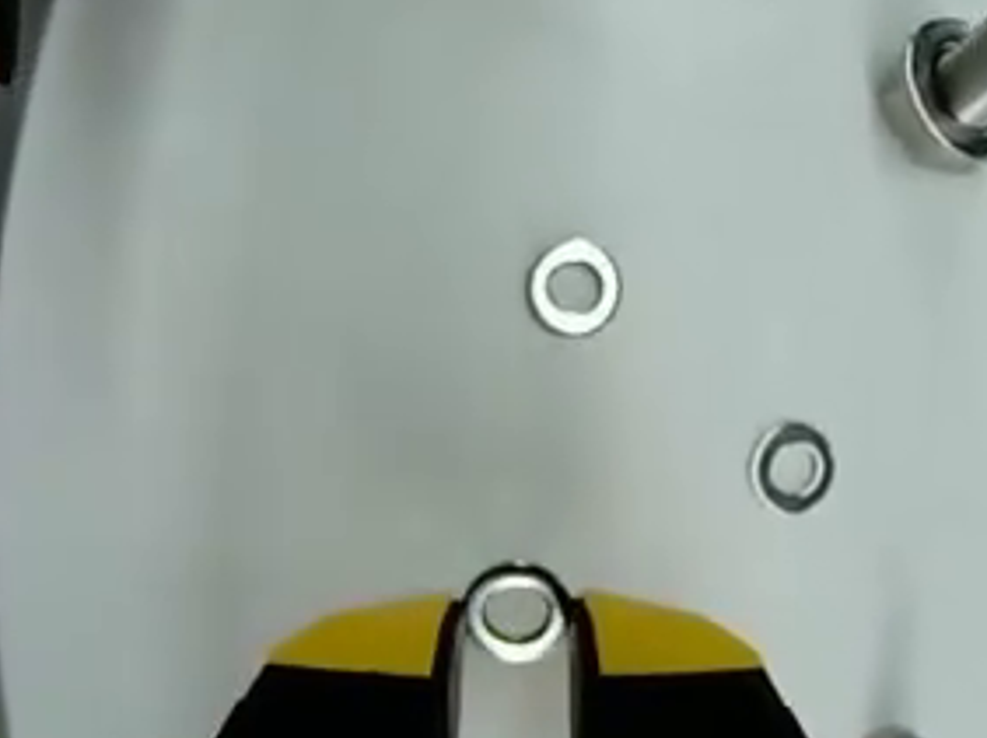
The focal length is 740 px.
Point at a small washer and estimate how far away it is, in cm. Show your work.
Position in the image: (579, 257)
Edges: (541, 256), (605, 320)
Size in pixels = √((605 - 541)² + (320 - 256)²) = 91 px
Actual size ≈ 1.9 cm
Depth = focal length · actual size / size in pixels = 740 · 1.9 / 91 = 15.5 cm
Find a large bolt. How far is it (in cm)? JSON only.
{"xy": [960, 92], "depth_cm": 13.5}
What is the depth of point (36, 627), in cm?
14.3
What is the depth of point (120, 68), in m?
0.17
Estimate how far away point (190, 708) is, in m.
0.14
